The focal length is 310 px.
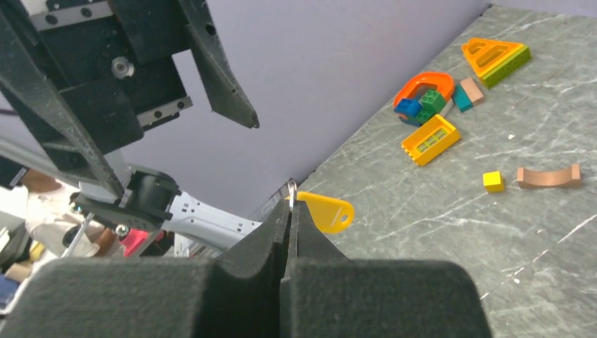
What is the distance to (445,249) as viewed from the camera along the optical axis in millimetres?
522

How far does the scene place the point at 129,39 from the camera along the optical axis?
0.709 ft

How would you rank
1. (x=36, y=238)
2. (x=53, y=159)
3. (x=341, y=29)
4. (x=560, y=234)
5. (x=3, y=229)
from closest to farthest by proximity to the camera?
(x=53, y=159) < (x=560, y=234) < (x=341, y=29) < (x=36, y=238) < (x=3, y=229)

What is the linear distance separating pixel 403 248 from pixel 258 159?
45.3 centimetres

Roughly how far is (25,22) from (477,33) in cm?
85.7

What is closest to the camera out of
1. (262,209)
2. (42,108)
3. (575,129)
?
(42,108)

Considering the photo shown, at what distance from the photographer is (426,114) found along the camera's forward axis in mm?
668

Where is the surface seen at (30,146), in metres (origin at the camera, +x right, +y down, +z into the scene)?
(-0.587, -0.045, 0.649)

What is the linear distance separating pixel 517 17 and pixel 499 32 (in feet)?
0.157

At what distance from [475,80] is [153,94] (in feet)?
2.199

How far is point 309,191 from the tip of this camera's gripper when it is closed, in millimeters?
702

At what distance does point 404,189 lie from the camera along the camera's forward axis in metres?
0.644

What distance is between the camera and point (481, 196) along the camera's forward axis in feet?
1.739

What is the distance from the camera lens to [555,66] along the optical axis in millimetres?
569

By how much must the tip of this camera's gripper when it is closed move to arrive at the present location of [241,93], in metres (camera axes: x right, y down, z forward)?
(-0.037, -0.070, 0.061)

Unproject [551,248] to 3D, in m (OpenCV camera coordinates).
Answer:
(0.351, 0.114, 0.428)

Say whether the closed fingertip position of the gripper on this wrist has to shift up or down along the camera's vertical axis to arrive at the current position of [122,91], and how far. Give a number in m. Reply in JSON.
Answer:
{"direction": "up", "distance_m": 0.074}

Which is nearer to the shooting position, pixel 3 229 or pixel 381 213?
pixel 381 213

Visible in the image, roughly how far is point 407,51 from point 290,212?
808 mm

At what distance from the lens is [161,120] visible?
25.0 centimetres

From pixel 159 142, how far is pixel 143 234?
815mm

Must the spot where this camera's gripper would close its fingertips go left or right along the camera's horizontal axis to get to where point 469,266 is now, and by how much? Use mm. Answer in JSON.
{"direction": "right", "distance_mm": 270}

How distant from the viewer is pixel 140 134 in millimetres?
236

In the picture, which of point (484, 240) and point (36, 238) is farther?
point (36, 238)

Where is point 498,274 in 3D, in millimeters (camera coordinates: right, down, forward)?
(291, 159, 452)

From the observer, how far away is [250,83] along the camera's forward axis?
73.5cm
